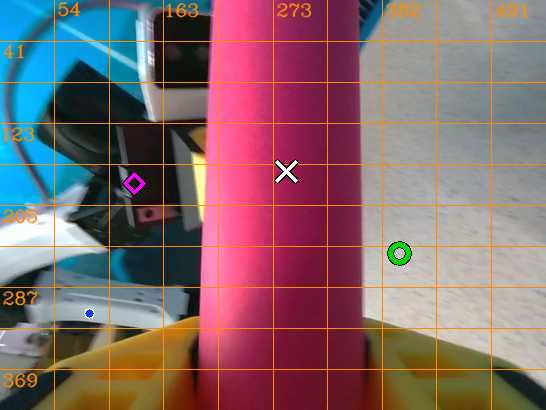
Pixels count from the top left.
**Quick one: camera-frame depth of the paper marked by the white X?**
Roughly 67 mm

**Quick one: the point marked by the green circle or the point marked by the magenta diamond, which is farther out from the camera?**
The point marked by the green circle

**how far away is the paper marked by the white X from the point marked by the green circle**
Roughly 369 mm

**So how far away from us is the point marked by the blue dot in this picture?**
Roughly 448 mm

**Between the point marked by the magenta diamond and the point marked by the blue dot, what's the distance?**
Roughly 338 mm

